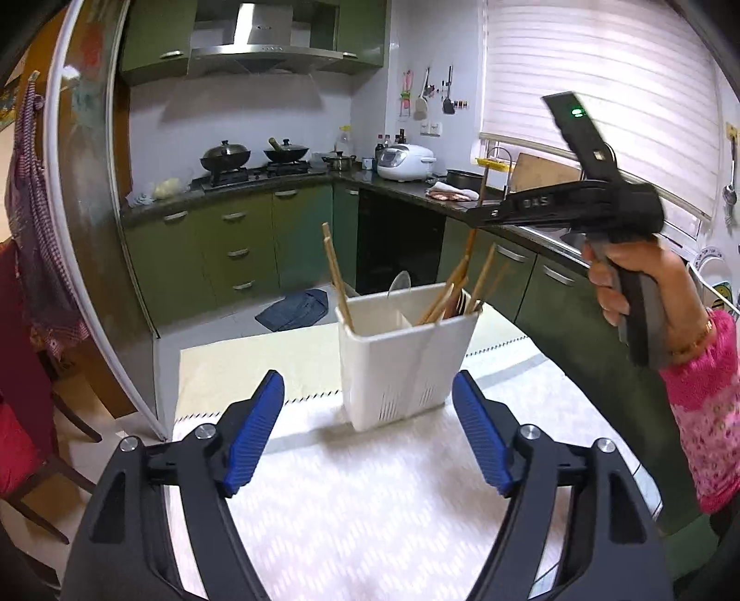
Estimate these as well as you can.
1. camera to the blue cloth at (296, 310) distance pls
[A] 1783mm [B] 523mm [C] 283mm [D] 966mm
A
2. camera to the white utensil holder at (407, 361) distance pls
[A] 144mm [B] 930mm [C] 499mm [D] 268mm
D
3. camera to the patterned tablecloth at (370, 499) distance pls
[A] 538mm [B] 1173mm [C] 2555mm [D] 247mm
D
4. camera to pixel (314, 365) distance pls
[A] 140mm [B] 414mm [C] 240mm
B
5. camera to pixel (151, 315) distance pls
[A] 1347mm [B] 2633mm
A
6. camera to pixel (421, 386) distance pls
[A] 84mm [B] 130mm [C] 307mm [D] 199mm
C
